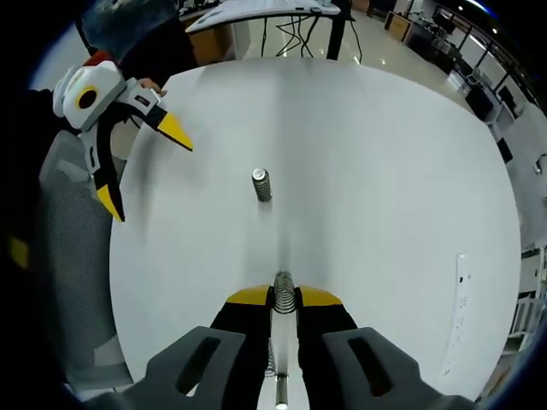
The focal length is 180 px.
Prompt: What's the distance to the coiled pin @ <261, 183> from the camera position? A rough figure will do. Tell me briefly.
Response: Depth: 16 centimetres.

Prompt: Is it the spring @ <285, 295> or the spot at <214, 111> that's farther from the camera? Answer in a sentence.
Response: The spot at <214, 111> is deeper.

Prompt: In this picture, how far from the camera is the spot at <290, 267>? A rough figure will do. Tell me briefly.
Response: Maybe 19 centimetres.

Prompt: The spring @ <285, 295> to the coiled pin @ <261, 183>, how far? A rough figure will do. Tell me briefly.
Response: Straight line: 10 centimetres.

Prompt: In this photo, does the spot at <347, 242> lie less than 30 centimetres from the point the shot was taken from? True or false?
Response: True.

